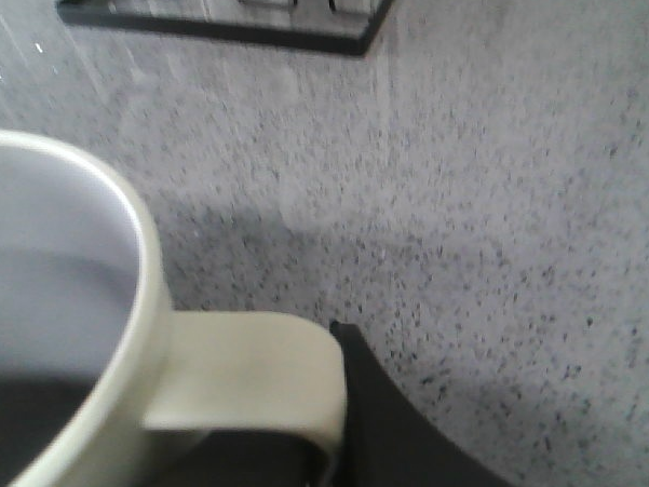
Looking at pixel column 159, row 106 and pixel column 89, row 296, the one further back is pixel column 159, row 106.
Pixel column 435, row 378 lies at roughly 0.190 meters from the camera.
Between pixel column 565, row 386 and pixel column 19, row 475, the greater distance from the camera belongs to pixel column 565, row 386.
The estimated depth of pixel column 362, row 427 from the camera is 0.075 meters.
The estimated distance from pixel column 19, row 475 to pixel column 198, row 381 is 0.085 meters.
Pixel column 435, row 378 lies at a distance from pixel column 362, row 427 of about 0.122 meters.
